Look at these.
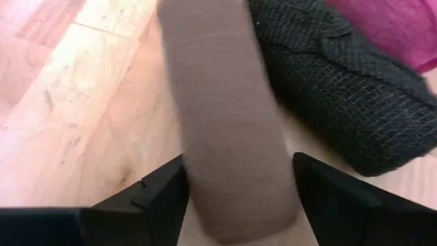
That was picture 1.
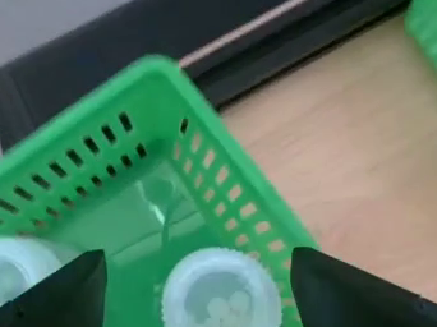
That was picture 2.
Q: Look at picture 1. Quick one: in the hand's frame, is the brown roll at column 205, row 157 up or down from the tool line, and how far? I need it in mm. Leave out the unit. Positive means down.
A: -12
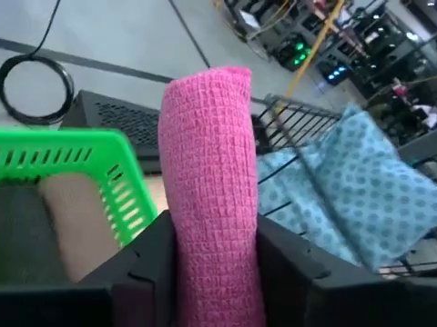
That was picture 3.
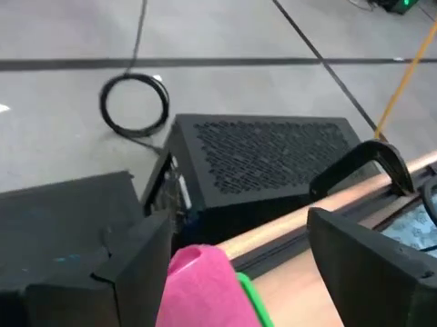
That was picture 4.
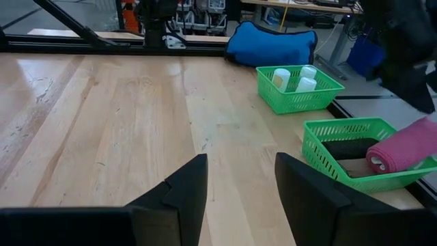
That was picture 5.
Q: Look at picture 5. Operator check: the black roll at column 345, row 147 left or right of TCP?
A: right
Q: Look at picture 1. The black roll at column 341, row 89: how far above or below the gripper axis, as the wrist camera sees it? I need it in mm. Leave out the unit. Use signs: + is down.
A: -37
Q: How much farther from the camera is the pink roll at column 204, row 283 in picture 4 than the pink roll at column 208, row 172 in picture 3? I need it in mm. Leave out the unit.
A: 79
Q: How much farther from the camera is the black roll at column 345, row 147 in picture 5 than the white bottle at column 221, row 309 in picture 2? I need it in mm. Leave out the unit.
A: 229
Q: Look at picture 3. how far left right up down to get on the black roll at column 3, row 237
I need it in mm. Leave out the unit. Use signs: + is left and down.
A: 101, 29
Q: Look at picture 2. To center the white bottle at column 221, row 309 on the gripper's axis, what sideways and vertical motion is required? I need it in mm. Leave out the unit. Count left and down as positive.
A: -5, 10
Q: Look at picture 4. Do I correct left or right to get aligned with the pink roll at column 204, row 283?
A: left
